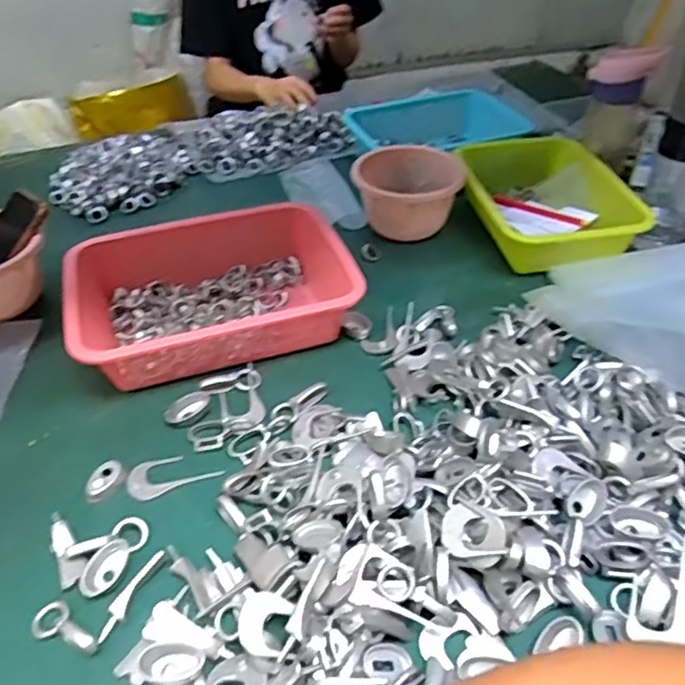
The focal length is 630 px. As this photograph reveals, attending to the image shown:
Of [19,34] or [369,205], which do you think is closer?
[369,205]

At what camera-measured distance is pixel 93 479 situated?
0.56 metres

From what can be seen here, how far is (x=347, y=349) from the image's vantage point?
0.70 m

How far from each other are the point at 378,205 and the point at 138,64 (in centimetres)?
134.7

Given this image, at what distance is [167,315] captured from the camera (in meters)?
0.74

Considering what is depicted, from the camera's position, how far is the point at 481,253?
34.13 inches

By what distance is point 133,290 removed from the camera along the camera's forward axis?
2.514 ft

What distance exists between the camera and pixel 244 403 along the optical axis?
0.64 m

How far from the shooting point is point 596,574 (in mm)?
489

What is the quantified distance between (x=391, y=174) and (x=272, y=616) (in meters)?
0.66

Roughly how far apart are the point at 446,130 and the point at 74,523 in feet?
3.02

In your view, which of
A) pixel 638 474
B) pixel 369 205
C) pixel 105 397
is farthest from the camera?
pixel 369 205

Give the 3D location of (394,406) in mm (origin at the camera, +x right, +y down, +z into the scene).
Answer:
(52, 65, 630)

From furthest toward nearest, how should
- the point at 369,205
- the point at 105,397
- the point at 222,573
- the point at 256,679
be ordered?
the point at 369,205 > the point at 105,397 > the point at 222,573 > the point at 256,679

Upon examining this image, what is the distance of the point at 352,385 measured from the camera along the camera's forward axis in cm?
67.1

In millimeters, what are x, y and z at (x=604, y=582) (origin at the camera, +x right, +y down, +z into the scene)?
(203, 186, 486)

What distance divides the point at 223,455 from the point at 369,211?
44.3 cm

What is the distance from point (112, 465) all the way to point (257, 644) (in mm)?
227

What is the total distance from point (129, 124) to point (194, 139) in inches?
24.23

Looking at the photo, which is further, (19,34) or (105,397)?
(19,34)

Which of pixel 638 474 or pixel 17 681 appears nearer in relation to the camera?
pixel 17 681

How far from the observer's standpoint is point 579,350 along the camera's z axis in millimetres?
689

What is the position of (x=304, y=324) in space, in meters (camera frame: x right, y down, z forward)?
(-0.042, -0.020, 0.698)
